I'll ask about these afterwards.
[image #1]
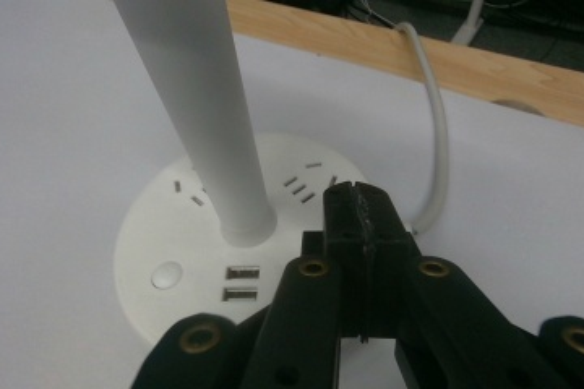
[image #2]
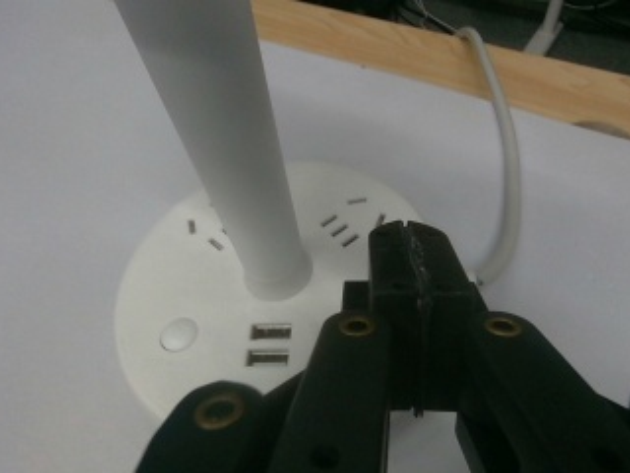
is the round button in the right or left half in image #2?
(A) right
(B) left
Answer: B
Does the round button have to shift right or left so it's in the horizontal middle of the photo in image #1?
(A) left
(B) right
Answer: B
